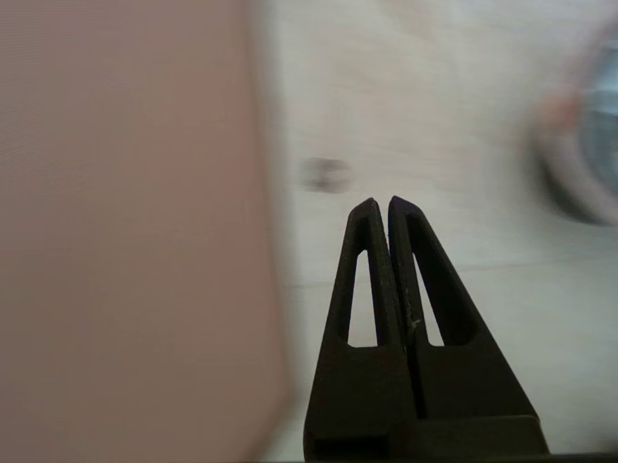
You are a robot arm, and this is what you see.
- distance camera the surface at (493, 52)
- about 70.3 centimeters
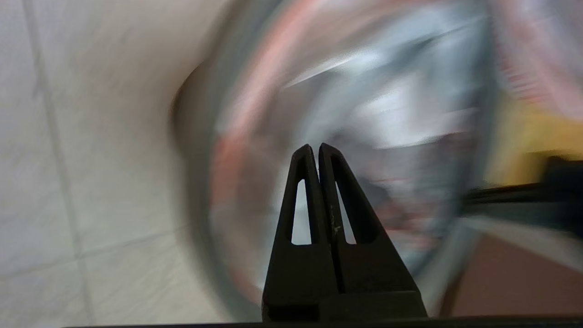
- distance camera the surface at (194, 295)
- about 46.7 centimeters
